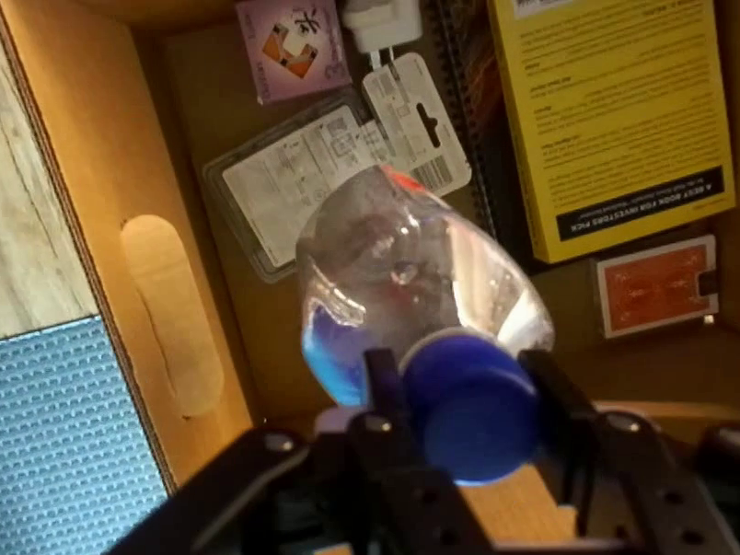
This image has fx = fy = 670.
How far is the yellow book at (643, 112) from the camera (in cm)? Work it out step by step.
True span: about 14.4 cm
Endpoints: (513, 132), (723, 100)
Apparent span = sqrt((723 - 513)^2 + (132 - 100)^2) = 212 px
Depth = focal length * true span / apparent span = 670 * 14.4 / 212 = 45.5 cm
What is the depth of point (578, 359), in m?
0.547
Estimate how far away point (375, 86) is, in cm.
46.6
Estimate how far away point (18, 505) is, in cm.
157.1
